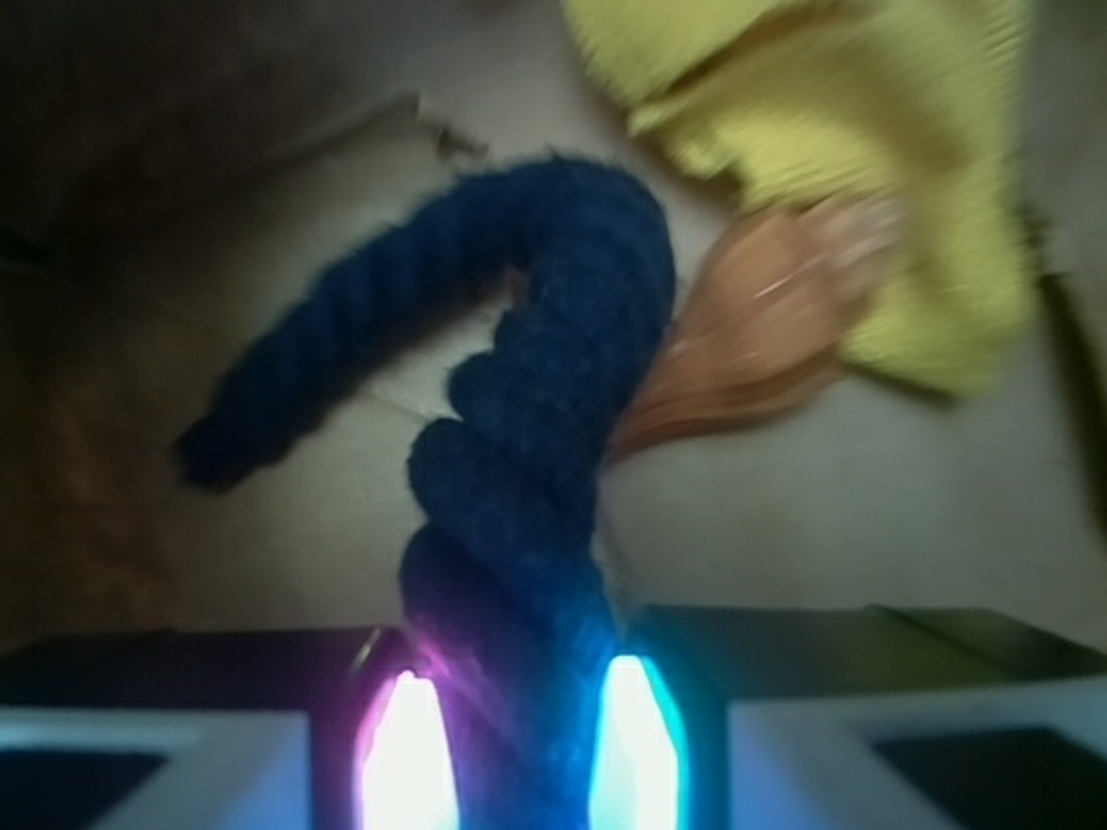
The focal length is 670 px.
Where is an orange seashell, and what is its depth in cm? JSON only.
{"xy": [792, 278], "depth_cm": 10.8}
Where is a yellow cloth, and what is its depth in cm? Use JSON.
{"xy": [810, 69], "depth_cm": 9.7}
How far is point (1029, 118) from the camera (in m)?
0.12
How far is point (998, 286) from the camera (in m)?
0.10
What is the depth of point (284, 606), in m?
0.14
